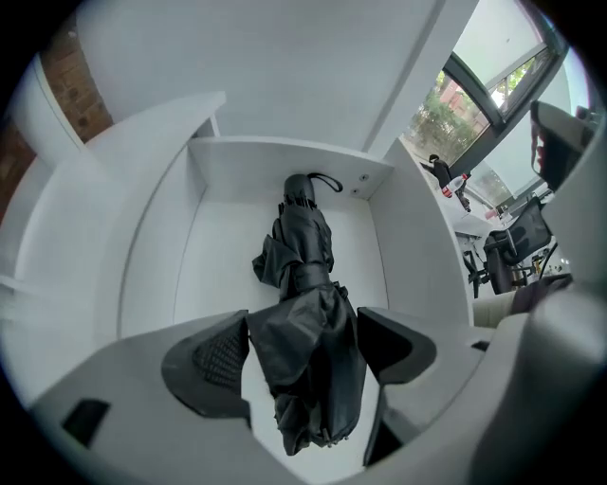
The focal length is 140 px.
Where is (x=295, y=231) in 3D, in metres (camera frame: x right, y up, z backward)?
(-0.009, 0.010, -0.144)

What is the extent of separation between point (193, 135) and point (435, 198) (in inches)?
12.43

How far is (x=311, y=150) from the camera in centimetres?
17.3

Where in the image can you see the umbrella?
[309,314]

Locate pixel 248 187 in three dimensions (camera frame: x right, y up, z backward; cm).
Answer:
(-9.1, 9.0, -21.7)

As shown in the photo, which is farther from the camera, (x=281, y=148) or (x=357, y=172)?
(x=357, y=172)

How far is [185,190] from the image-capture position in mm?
151

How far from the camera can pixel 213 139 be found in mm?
152

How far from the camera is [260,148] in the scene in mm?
166

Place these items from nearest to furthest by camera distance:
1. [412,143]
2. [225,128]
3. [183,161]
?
1. [183,161]
2. [225,128]
3. [412,143]

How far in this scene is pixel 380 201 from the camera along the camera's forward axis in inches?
8.84

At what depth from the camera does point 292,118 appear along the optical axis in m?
0.387

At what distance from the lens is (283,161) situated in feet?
0.610

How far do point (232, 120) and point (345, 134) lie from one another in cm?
39.7

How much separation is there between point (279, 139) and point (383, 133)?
1.521 feet

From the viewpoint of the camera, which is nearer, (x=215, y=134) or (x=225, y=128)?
(x=215, y=134)

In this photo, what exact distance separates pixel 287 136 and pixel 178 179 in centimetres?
44.7

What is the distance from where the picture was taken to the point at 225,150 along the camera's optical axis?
6.38 inches
